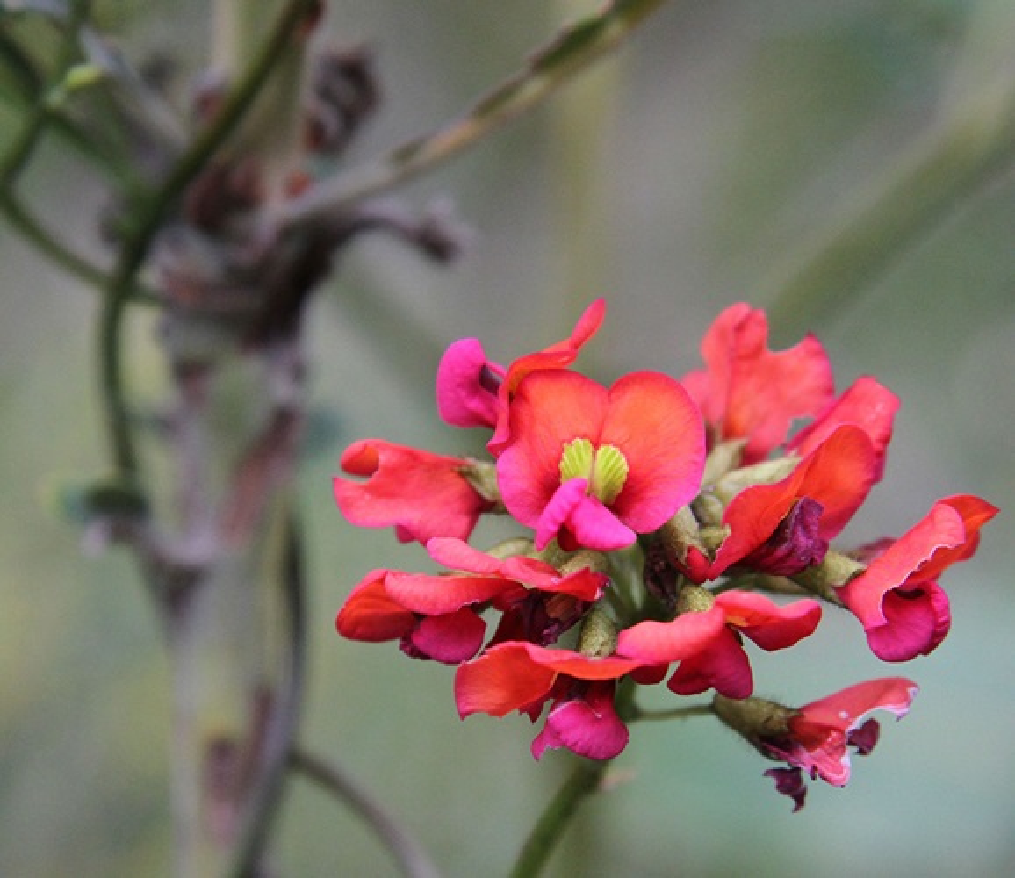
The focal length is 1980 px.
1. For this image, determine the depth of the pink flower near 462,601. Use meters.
The pink flower near 462,601 sits about 0.115m away.
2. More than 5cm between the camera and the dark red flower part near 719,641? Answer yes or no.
Yes.
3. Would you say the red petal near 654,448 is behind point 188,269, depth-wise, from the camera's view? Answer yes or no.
No.
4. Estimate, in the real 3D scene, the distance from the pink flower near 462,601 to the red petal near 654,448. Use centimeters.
Around 1.5cm, point to point.
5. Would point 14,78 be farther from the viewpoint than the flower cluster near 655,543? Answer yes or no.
Yes.
